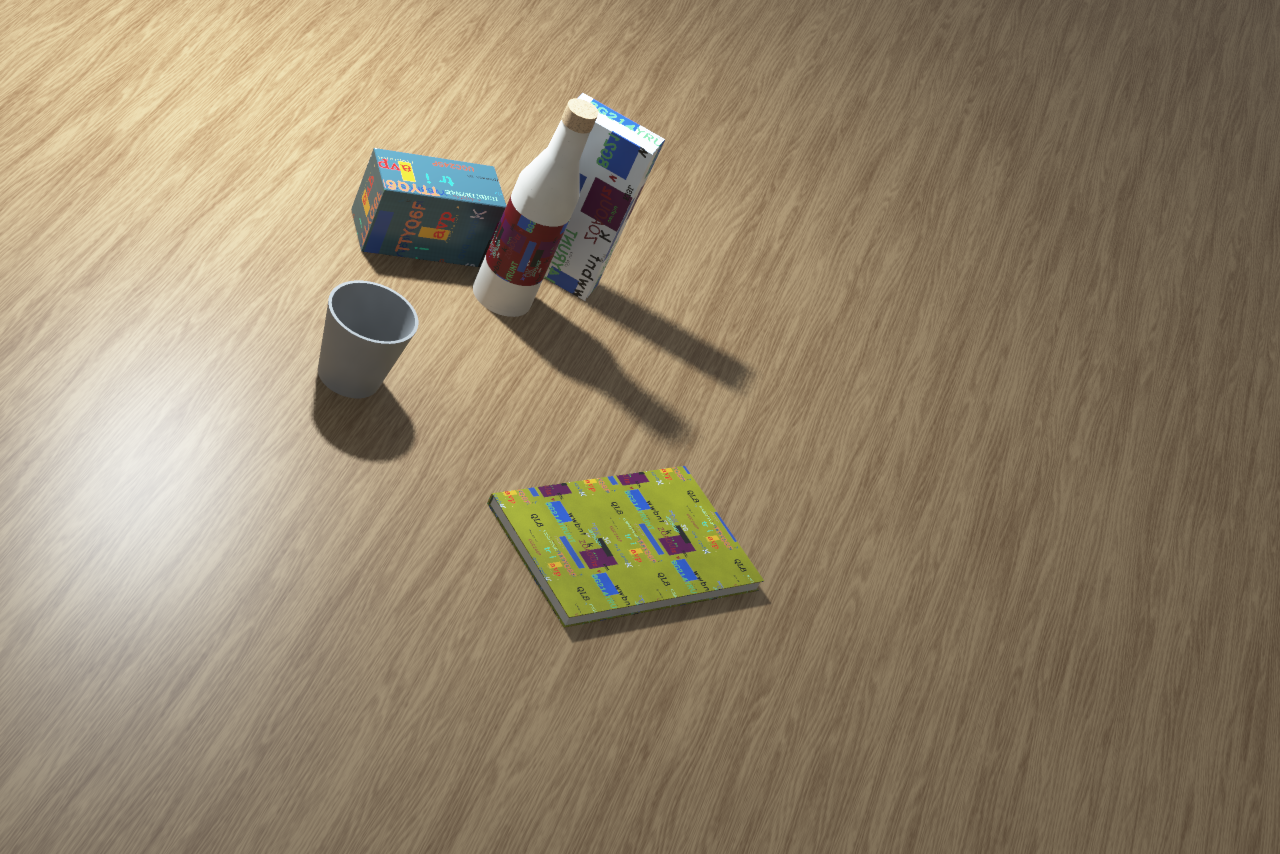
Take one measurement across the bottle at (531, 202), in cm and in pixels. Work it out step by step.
Real size ≈ 5.9 cm
Endpoints: (511, 194), (569, 219)
Apparent size = √((569 - 511)² + (219 - 194)²) = 63 px
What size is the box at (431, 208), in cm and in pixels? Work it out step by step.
Real size ≈ 14.1 cm
Endpoints: (355, 197), (499, 219)
Apparent size = √((499 - 355)² + (219 - 197)²) = 146 px
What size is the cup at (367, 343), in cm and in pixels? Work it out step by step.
Real size ≈ 10.3 cm
Endpoints: (359, 397), (377, 283)
Apparent size = √((377 - 359)² + (397 - 283)²) = 115 px
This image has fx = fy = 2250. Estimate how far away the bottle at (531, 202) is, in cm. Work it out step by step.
Distance = focal length × real size / apparent size = 2250 × 5.9 / 63 = 210.7 cm
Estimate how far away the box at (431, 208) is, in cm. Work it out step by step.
Distance = focal length × real size / apparent size = 2250 × 14.1 / 146 = 217.3 cm
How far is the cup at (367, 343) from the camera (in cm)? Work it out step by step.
Distance = focal length × real size / apparent size = 2250 × 10.3 / 115 = 201.5 cm
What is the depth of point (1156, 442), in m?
2.44
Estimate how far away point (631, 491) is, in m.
2.03
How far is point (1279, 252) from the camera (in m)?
2.86
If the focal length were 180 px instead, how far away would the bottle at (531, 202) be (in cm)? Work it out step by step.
Distance = focal length × real size / apparent size = 180 × 5.9 / 63 = 16.9 cm
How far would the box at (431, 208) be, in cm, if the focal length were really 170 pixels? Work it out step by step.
Distance = focal length × real size / apparent size = 170 × 14.1 / 146 = 16.4 cm
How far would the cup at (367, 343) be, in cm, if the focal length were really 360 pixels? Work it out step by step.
Distance = focal length × real size / apparent size = 360 × 10.3 / 115 = 32.2 cm
